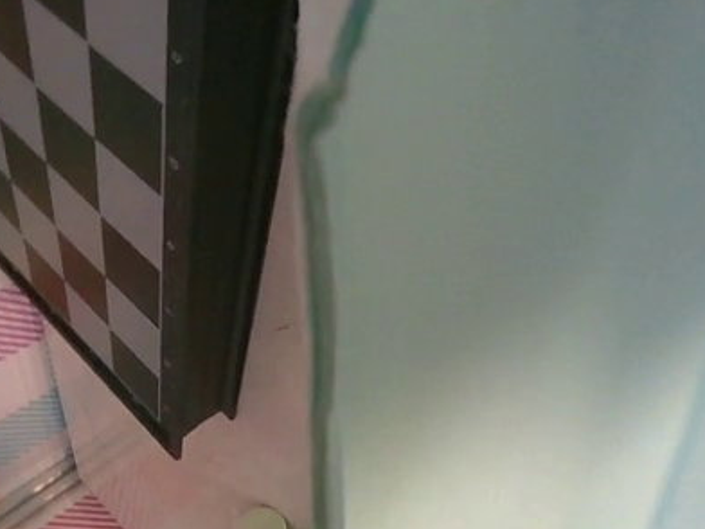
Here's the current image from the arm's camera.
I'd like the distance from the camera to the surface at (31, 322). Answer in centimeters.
60.8 centimeters.

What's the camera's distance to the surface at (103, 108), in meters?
0.254 meters.

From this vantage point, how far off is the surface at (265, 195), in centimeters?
27.4 centimeters.

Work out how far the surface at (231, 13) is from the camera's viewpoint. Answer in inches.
7.9 inches.

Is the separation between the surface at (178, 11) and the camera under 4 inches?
No.

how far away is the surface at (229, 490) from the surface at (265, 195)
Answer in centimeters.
26.3 centimeters.

